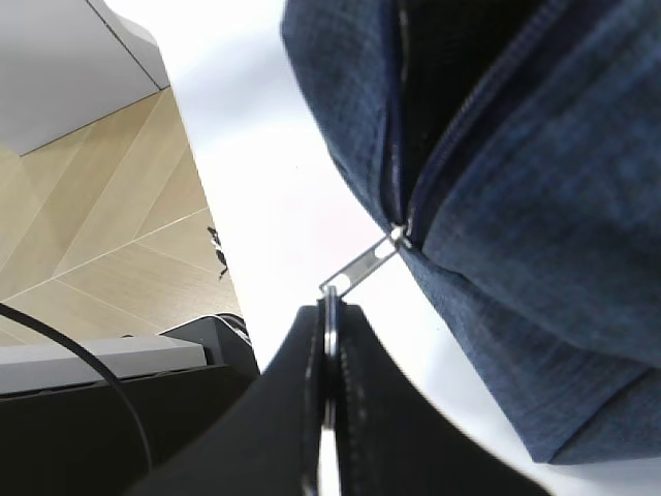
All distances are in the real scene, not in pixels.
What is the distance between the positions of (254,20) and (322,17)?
0.717 ft

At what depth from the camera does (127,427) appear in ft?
1.936

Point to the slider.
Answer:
(401, 236)

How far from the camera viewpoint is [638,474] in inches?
6.73

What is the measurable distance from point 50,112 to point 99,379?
2.738ft

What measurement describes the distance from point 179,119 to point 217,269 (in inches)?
16.36

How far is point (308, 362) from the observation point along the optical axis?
0.089 metres

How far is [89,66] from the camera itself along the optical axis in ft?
3.833

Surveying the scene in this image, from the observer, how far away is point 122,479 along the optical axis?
0.548 m

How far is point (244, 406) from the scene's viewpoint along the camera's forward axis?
76 millimetres

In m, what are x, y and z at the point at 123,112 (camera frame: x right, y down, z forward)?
(-0.531, -0.295, 1.293)

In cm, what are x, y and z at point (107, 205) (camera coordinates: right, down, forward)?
(-52.4, -5.4, 118.8)

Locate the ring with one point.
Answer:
(327, 308)

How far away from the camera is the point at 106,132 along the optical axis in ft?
4.193

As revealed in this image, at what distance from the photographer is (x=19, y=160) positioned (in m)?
1.332

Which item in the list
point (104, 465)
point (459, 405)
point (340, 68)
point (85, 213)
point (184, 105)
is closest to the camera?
point (340, 68)

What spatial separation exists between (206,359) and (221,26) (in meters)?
0.668

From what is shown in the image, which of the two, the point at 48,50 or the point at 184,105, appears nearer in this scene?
the point at 184,105

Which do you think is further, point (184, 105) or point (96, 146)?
point (96, 146)
